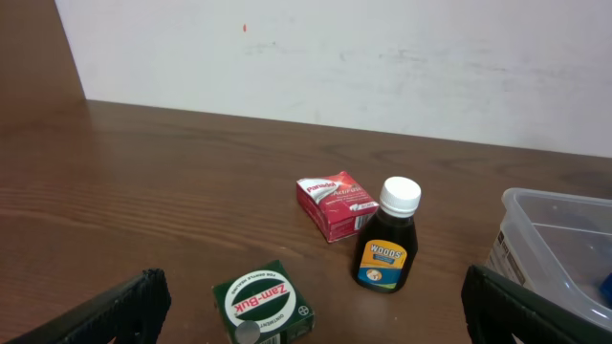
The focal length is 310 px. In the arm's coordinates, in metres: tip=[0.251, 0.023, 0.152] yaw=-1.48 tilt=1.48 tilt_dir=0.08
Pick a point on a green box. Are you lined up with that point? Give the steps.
Green box: at (266, 311)
Going straight down, the gripper lands: below the image
Gap right in the image: about -0.019 m
Gap up in the image: about 0.084 m
Image right, in the arm's axes = (cos(yaw), sin(yaw)) = (cos(-1.48), sin(-1.48)) = (0.091, -0.996)
Image up, in the arm's axes = (-sin(yaw), cos(yaw)) = (0.996, 0.091)
Move = gap right * image right + gap up * image up = -0.019 * (0.091, -0.996) + 0.084 * (0.996, 0.091) = (0.082, 0.027) m
Goal = tip + move = (0.251, 0.023) + (0.082, 0.027) = (0.333, 0.050) m
Distance to move = sqrt(0.082^2 + 0.027^2) = 0.086 m
Lined up (within 0.02 m)? 0.086 >= 0.02, so no
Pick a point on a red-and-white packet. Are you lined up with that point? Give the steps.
Red-and-white packet: at (335, 200)
Going straight down, the gripper lands: below the image
Gap right in the image: about 0.042 m
Gap up in the image: about 0.220 m
Image right, in the arm's axes = (cos(yaw), sin(yaw)) = (cos(-1.48), sin(-1.48)) = (0.091, -0.996)
Image up, in the arm's axes = (-sin(yaw), cos(yaw)) = (0.996, 0.091)
Move = gap right * image right + gap up * image up = 0.042 * (0.091, -0.996) + 0.220 * (0.996, 0.091) = (0.223, -0.022) m
Goal = tip + move = (0.251, 0.023) + (0.223, -0.022) = (0.474, 0.001) m
Distance to move = sqrt(0.223^2 + (-0.022)^2) = 0.224 m
Lined up (within 0.02 m)? 0.224 >= 0.02, so no
